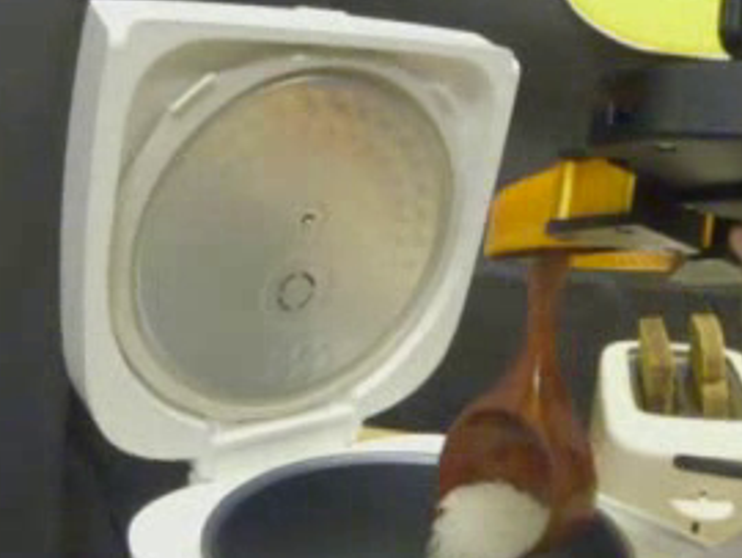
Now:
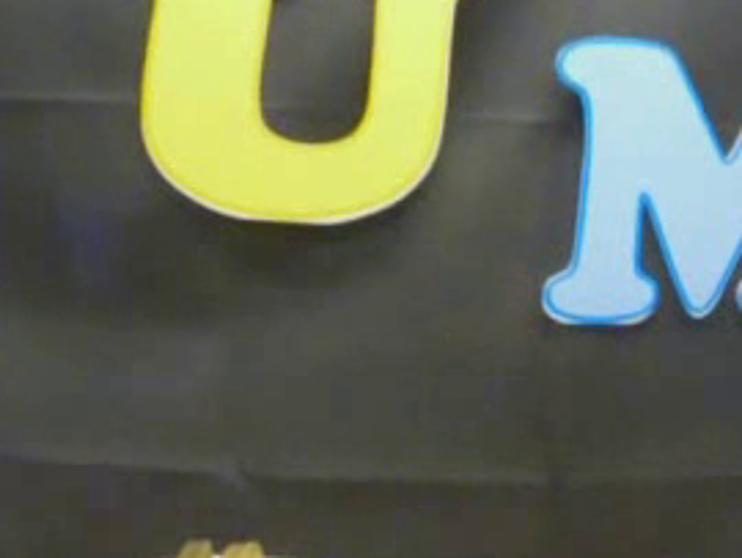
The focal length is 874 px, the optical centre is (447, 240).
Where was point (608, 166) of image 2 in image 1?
out of view
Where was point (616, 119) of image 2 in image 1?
out of view
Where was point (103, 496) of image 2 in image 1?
[498, 312]
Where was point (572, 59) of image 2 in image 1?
out of view
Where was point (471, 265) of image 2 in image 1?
out of view
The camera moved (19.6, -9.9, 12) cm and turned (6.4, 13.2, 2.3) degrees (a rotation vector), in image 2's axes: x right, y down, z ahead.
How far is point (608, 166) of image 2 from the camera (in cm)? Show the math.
Match in image 1: out of view, so can't triangulate
Depth ≈ 87.9 cm
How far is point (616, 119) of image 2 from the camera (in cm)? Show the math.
Match in image 1: out of view, so can't triangulate
Depth ≈ 87.9 cm
